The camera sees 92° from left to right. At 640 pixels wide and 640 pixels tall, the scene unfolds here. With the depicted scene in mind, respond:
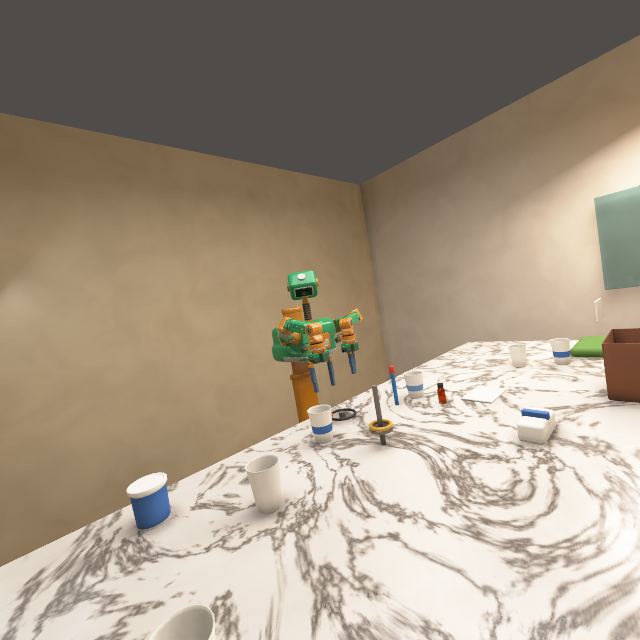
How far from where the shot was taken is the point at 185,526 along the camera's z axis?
0.694 m

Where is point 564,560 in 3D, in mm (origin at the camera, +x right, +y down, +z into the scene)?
(370, 364, 467)

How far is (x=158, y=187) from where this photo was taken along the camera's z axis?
96.66 inches

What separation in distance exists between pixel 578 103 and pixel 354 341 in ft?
9.126

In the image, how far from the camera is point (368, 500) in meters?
0.679

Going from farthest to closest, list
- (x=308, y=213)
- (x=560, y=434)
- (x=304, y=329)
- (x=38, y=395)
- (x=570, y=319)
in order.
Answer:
(x=308, y=213) > (x=570, y=319) > (x=38, y=395) > (x=304, y=329) > (x=560, y=434)

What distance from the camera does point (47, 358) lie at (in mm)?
1952

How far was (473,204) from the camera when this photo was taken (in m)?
3.102

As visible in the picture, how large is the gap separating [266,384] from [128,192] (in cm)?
194.0

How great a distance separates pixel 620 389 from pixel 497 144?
2770 millimetres

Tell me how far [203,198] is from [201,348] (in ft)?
4.275

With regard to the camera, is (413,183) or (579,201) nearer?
(579,201)

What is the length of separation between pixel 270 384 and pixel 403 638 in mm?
2672

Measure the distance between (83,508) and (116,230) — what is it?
1899 millimetres

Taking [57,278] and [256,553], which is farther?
[57,278]

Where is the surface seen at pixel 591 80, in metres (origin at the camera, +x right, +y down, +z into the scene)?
(2.070, -1.826, 2.351)

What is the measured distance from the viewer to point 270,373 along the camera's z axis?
300.4 cm

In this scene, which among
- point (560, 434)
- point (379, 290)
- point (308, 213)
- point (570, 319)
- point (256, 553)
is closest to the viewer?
point (256, 553)

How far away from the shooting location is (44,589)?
58.0 cm

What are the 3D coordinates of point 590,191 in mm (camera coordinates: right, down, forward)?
(2151, -1022, 2452)

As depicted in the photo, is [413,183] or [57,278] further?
[413,183]

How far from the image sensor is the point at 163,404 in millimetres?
2368

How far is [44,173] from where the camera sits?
2.006 m
